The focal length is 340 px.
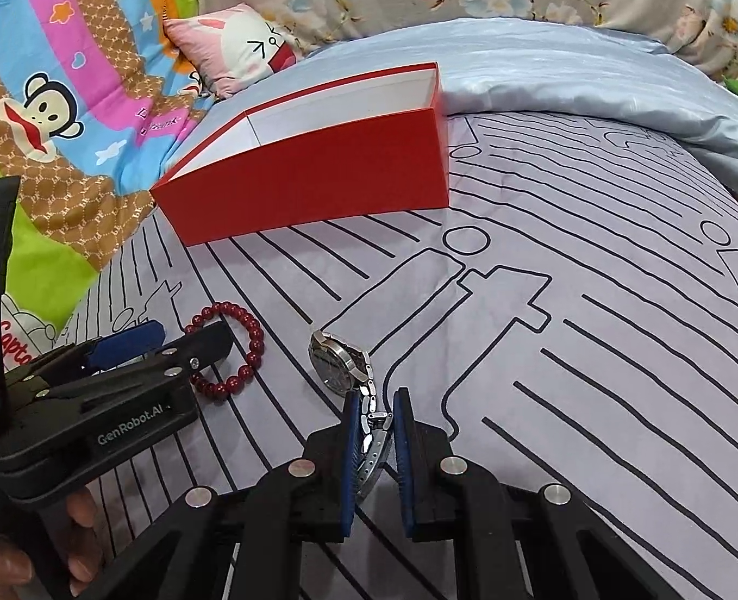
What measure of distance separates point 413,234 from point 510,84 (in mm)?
237

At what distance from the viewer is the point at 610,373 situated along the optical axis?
0.350ft

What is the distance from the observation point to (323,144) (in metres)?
0.183

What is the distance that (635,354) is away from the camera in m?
0.107

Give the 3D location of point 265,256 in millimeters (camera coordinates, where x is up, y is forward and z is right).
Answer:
(30, 220, -70)

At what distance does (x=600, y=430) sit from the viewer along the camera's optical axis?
0.310 ft

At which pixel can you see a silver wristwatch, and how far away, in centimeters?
[338,363], 12.8 centimeters

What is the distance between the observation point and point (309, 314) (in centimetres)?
17.2

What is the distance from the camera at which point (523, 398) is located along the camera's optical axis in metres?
0.114

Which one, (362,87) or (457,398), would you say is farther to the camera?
(362,87)

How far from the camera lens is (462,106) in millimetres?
302

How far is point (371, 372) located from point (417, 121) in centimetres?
13.2

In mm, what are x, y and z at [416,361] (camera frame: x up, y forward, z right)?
(-26, 138, 20)

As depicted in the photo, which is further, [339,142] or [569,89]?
[569,89]

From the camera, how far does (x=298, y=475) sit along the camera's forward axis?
0.068 metres

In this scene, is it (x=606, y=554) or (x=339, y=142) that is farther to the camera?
(x=339, y=142)

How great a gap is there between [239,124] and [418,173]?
26.9 centimetres

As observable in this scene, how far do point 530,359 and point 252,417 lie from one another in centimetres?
12.3
